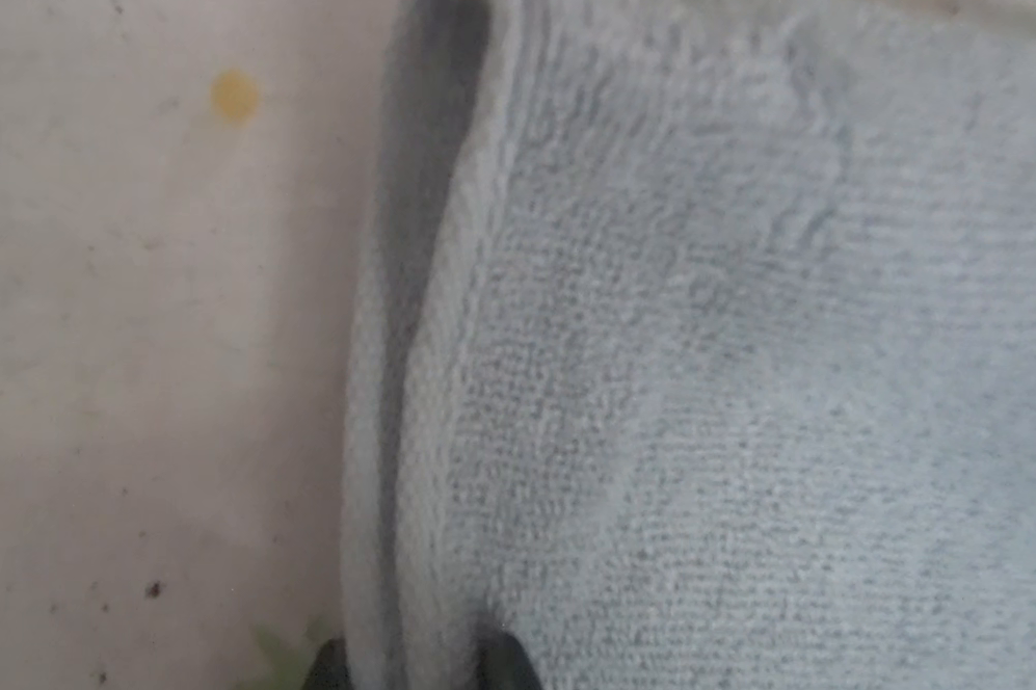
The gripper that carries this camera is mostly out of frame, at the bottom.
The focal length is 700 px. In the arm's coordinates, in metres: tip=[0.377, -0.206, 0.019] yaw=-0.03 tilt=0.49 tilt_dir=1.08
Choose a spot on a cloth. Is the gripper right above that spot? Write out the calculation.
Cloth: at (901, 361)
Going straight down, the gripper lands at: (417, 688)
Offset right in the picture: about 0.065 m
Offset up in the picture: about 0.042 m
Picture right, in the arm's axes = (cos(yaw), sin(yaw)) = (cos(-0.03), sin(-0.03)) = (1.000, -0.030)
Picture up, in the arm's axes = (-sin(yaw), cos(yaw)) = (0.030, 1.000)
Move = offset right * picture right + offset up * picture up = 0.065 * (1.000, -0.030) + 0.042 * (0.030, 1.000) = (0.066, 0.040) m
Target = tip + move = (0.377, -0.206) + (0.066, 0.040) = (0.443, -0.166) m
Distance to move = sqrt(0.066^2 + 0.040^2) = 0.077 m
Lined up (within 0.02 m)? 0.077 >= 0.02, so no
